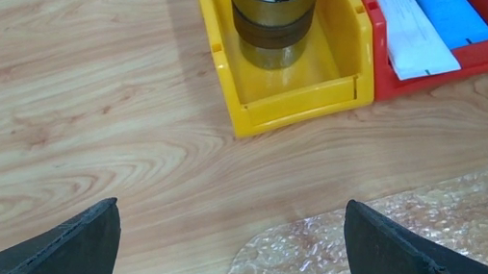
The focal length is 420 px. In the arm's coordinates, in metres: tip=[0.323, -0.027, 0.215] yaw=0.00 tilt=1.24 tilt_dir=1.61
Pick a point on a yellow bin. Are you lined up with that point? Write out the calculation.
Yellow bin: at (324, 86)
Spot straight below the gripper: (256, 265)
Gap right in the picture ≈ 0.059 m
Gap up in the picture ≈ 0.137 m
Picture right, in the arm's axes = (cos(yaw), sin(yaw)) = (cos(0.00), sin(0.00)) = (1.000, 0.000)
Picture up, in the arm's axes = (-sin(yaw), cos(yaw)) = (0.000, 1.000)
Move = gap right · picture right + gap up · picture up = 0.059 · (1.000, 0.000) + 0.137 · (0.000, 1.000) = (0.059, 0.137) m
Target = tip + move = (0.323, -0.027) + (0.059, 0.137) = (0.382, 0.110) m
Length of the move = √(0.059² + 0.137²) = 0.149 m
Lined up (within 0.02 m)? 0.149 ≥ 0.02, so no
